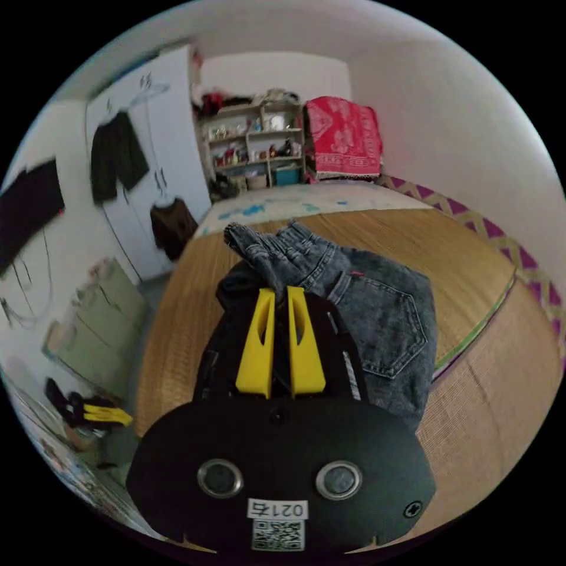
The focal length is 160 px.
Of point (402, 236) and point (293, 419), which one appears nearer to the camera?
point (293, 419)

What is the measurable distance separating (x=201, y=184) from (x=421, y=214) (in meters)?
1.93

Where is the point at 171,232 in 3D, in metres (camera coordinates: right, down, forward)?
(-1.159, -0.571, 1.440)

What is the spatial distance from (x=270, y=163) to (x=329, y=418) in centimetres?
239.9

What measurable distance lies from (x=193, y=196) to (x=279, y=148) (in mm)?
1277

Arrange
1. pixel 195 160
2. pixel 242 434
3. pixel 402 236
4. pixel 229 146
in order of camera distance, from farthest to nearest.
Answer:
pixel 229 146 > pixel 195 160 > pixel 402 236 > pixel 242 434

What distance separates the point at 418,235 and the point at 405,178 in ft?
4.39

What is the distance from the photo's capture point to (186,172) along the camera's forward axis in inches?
46.75

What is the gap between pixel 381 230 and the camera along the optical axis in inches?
28.62

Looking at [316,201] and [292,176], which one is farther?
[292,176]

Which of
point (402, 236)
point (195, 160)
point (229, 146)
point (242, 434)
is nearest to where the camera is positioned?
point (242, 434)

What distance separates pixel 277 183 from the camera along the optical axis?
1.89 meters

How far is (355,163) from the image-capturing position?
1.54 metres

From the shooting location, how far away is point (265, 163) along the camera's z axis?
1.78 m

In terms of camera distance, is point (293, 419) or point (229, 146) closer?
point (293, 419)

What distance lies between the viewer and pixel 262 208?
3.689 feet

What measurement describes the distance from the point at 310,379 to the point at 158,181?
6.428ft

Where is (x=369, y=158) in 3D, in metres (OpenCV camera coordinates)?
(1.057, -1.581, 1.500)

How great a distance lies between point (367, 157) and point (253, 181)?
1442mm

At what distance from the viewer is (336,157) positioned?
4.943 feet

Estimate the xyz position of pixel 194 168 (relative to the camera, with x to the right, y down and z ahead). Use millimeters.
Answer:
(-829, -1120, 1191)

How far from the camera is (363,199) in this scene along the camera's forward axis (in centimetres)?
117.5

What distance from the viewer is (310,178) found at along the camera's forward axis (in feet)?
5.75
